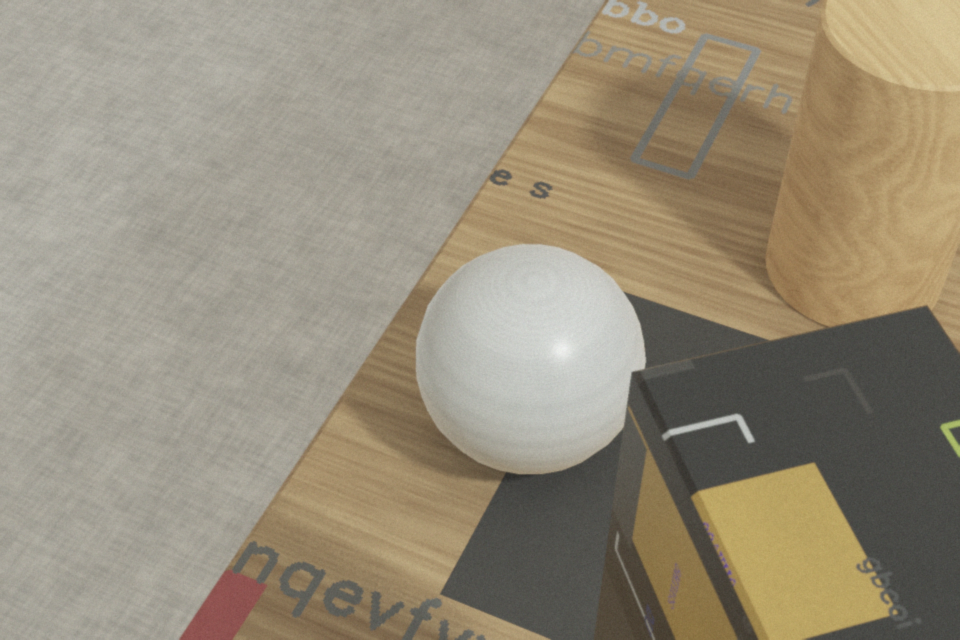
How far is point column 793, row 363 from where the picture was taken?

0.182 m

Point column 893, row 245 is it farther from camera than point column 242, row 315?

Nope

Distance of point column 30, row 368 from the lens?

1.366 m

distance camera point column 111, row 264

1.457 m

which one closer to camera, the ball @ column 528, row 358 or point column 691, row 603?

Point column 691, row 603

